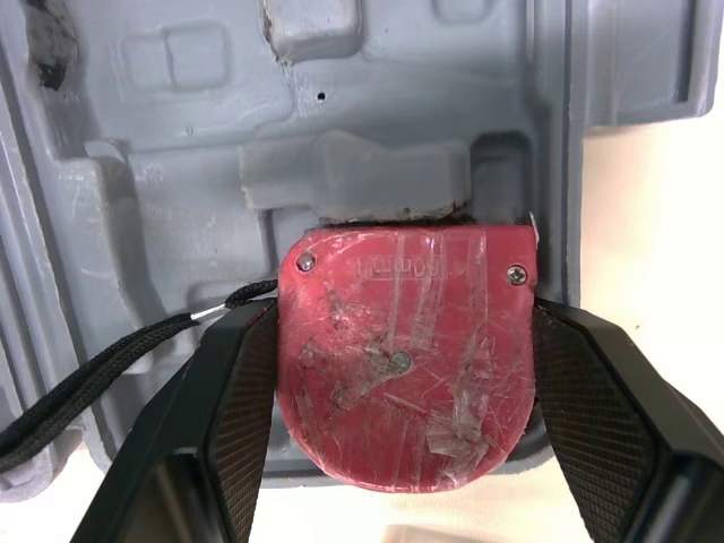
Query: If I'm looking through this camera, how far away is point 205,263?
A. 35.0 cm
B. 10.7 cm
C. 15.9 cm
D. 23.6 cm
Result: B.
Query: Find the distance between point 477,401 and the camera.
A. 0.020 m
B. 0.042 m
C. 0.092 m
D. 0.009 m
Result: C.
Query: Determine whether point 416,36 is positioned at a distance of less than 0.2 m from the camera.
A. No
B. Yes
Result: B.
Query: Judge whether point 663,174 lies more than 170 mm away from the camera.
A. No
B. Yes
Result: A.
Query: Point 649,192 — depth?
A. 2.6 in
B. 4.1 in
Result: B.
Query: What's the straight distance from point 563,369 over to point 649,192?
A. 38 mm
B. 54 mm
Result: B.
